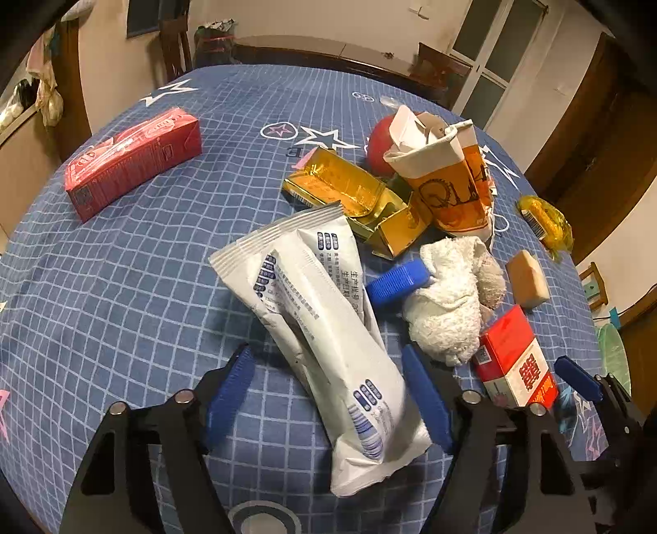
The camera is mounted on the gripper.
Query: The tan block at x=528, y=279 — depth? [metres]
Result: About 0.168 m.
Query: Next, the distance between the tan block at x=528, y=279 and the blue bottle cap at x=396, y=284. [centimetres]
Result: They're about 14.7 cm apart.
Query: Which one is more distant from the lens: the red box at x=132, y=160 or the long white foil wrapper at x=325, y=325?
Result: The red box, it's more distant.
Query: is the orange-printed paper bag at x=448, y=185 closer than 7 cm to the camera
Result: no
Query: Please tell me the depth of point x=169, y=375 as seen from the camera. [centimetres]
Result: I'd estimate 10.4 cm.
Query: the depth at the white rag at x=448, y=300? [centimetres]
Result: Depth: 11.7 cm.
